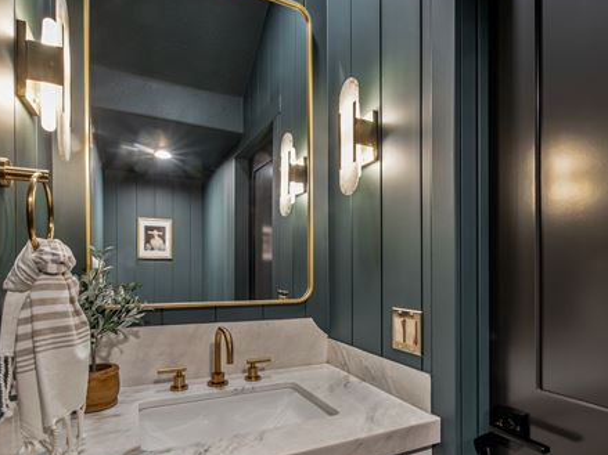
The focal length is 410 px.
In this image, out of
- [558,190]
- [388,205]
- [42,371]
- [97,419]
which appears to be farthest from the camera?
[388,205]

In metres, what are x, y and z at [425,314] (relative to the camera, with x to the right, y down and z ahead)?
(0.33, 0.23, 1.08)

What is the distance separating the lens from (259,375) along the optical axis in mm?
1353

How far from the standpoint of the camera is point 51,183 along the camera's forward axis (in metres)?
1.15

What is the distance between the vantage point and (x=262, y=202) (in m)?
1.49

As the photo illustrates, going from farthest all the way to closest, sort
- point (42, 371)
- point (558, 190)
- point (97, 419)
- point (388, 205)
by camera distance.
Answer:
point (388, 205) → point (97, 419) → point (558, 190) → point (42, 371)

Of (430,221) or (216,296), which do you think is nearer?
(430,221)

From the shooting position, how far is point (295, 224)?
1.54 m

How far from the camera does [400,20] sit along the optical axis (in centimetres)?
119

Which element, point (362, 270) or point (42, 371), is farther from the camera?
point (362, 270)

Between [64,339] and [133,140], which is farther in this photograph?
[133,140]

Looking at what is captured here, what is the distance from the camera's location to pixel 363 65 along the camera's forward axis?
1.36 m

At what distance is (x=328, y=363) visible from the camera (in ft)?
5.00

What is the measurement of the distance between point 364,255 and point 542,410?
64 centimetres

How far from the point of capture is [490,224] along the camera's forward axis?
102 cm

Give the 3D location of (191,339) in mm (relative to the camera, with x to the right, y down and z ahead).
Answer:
(-358, 359, 1325)

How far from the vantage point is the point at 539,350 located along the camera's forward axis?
2.95ft

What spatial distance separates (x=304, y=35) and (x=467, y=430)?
1.43 m

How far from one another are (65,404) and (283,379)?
732 mm

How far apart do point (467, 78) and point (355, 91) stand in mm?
458

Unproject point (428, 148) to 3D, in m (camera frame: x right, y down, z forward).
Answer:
(0.34, -0.21, 1.07)

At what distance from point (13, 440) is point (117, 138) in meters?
0.83

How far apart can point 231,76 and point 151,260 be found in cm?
69
